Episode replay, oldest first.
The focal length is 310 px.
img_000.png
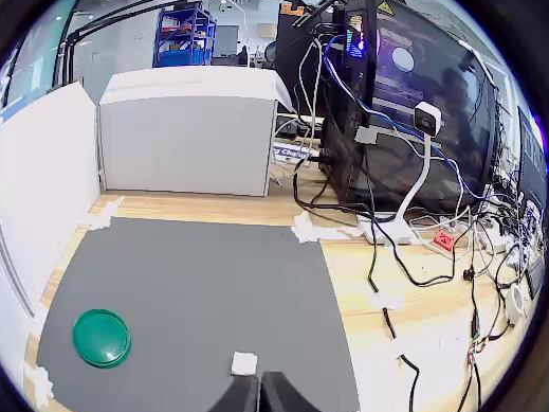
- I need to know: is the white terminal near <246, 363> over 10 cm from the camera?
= yes
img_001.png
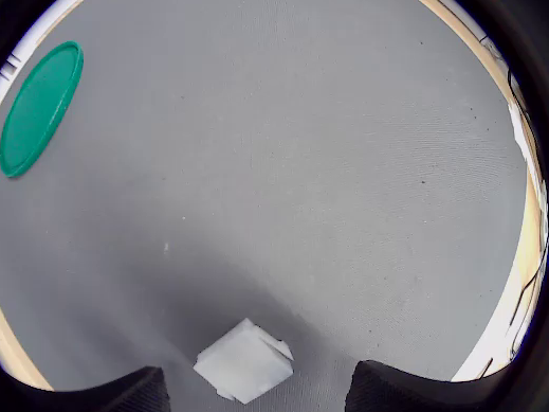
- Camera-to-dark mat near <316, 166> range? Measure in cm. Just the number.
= 9.8
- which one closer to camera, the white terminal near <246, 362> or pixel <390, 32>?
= white terminal near <246, 362>
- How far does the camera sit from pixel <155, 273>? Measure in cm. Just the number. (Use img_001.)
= 9.1
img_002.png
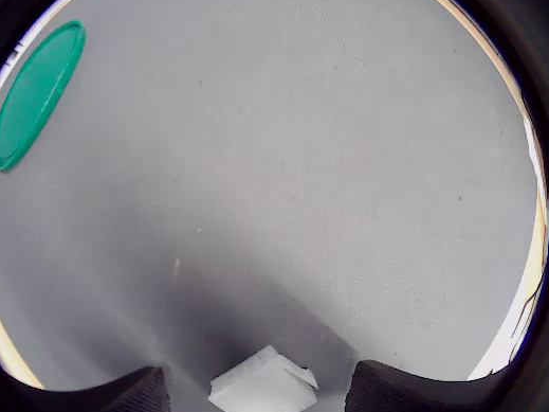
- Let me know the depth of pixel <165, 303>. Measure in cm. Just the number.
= 7.6
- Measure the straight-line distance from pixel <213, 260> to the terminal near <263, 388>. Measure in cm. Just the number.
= 4.0
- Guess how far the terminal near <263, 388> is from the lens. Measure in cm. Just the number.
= 6.9
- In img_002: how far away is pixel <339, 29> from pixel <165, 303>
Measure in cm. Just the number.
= 10.7
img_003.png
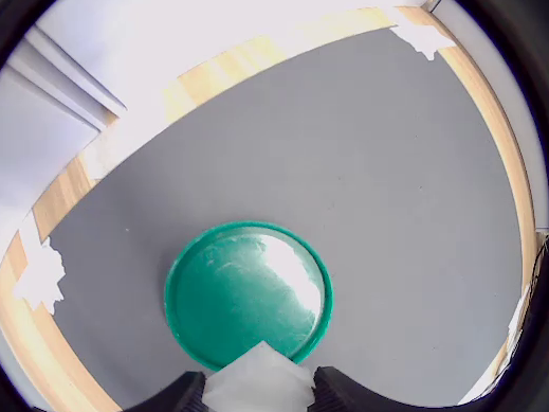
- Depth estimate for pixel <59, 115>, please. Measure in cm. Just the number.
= 10.1
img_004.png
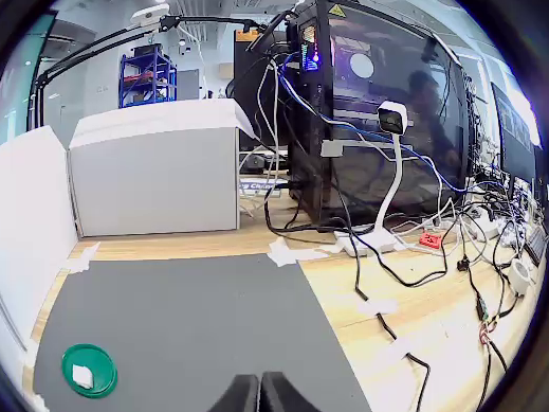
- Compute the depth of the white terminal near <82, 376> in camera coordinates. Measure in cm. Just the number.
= 17.7
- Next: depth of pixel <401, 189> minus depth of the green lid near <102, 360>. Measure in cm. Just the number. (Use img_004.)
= 34.2
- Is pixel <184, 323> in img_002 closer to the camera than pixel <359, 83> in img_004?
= yes
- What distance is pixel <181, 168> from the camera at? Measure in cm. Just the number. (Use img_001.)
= 9.5
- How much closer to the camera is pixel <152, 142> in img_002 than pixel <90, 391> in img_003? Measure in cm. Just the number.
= 5.3
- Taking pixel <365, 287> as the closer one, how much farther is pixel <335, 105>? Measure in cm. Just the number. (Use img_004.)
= 8.5
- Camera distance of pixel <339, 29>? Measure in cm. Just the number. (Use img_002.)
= 8.3
